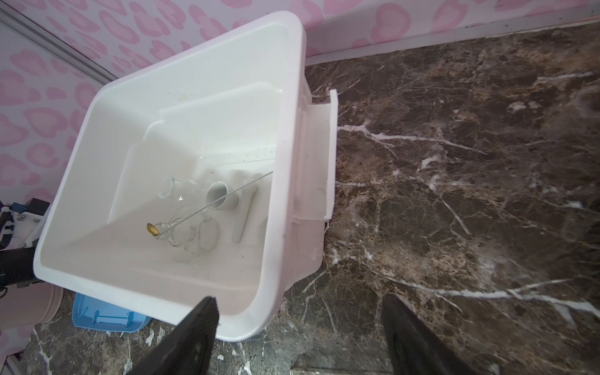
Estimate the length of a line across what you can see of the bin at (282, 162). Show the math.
Real size ≈ 23.9 cm
Edges: (157, 319), (258, 19)
Size in the image = sqrt((258 - 157)^2 + (319 - 19)^2) = 317 px
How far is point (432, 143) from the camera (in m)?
0.27
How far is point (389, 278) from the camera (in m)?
0.25
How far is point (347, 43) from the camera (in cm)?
37.1
